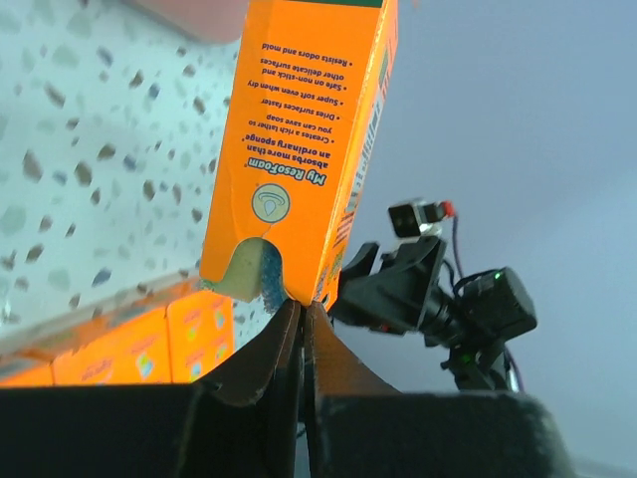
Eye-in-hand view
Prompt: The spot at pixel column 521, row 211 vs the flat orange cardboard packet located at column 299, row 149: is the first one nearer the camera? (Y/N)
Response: N

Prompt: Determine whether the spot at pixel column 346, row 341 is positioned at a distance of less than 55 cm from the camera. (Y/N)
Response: N

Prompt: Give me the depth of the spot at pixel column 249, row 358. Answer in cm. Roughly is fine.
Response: It's roughly 9 cm from the lens.

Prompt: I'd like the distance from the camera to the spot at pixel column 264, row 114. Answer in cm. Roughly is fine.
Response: Somewhere near 13 cm.

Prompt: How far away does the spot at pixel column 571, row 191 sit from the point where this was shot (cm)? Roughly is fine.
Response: Somewhere near 72 cm.

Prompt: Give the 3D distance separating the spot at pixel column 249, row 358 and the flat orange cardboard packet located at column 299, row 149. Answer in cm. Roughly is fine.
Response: That's roughly 7 cm.

